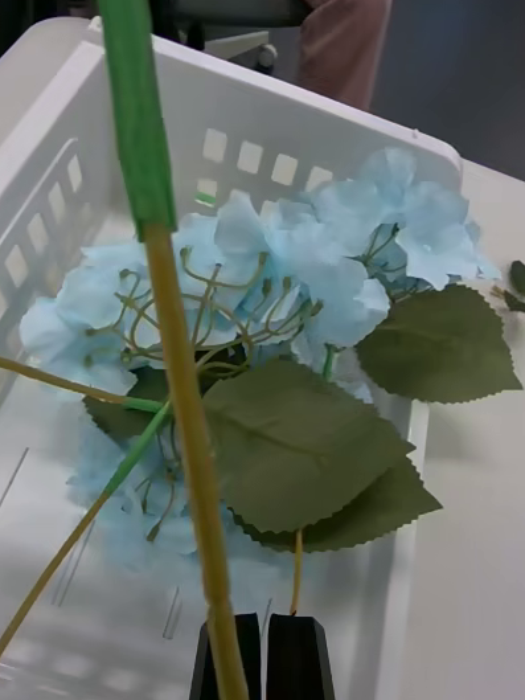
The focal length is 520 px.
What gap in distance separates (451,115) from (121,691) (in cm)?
201.4

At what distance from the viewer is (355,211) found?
0.895 ft

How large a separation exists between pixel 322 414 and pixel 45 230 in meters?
0.196

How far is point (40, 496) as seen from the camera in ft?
0.940

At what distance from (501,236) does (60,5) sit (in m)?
0.552

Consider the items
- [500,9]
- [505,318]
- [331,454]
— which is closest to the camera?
[331,454]

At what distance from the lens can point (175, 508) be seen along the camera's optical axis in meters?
0.276

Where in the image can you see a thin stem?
(181, 384)

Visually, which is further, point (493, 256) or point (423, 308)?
point (493, 256)

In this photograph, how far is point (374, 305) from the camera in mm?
259

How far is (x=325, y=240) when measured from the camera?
0.857 ft

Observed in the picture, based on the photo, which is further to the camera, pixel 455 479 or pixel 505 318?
pixel 505 318

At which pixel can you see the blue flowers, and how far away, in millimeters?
[295, 278], 259 millimeters

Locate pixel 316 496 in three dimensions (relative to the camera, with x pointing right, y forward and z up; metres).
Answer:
(0.024, 0.225, -0.065)

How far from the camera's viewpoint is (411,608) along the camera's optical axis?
307 mm

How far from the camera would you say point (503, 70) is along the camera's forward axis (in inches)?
80.73

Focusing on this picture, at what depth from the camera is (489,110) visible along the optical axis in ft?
6.242

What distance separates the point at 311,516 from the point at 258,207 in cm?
24.6

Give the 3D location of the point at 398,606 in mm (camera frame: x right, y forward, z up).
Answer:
(72, 268, -137)
